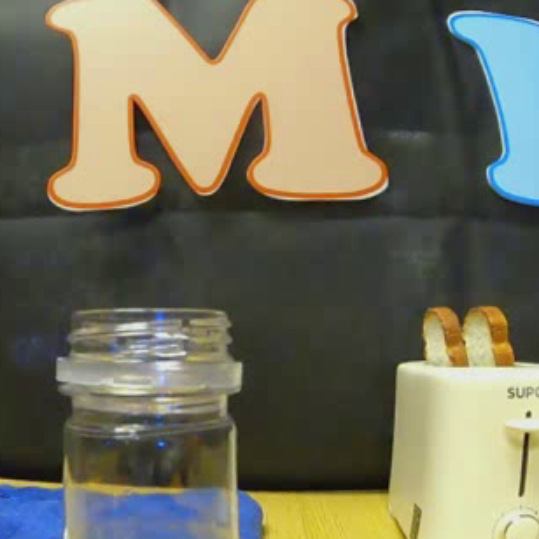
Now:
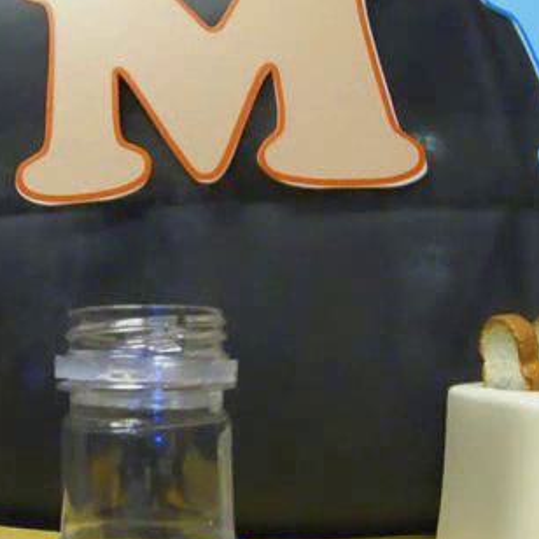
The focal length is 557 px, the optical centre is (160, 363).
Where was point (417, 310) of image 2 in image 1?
[376, 303]
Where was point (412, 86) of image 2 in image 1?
[380, 111]
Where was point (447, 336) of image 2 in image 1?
[400, 325]
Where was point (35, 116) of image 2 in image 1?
[63, 134]
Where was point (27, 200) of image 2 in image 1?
[55, 206]
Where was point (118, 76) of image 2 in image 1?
[132, 101]
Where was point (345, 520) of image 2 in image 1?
[316, 475]
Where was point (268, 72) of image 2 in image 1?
[258, 100]
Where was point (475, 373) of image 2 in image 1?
[419, 354]
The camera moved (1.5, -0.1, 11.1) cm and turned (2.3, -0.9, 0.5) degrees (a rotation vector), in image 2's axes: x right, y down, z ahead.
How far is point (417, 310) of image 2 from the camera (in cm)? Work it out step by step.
Match in image 1: (376, 303)
Lens distortion: too large to triangulate
Estimated depth ~ 44.5 cm
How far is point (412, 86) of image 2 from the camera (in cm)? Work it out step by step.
Match in image 1: (380, 111)
Lens distortion: too large to triangulate
Estimated depth ~ 42.6 cm
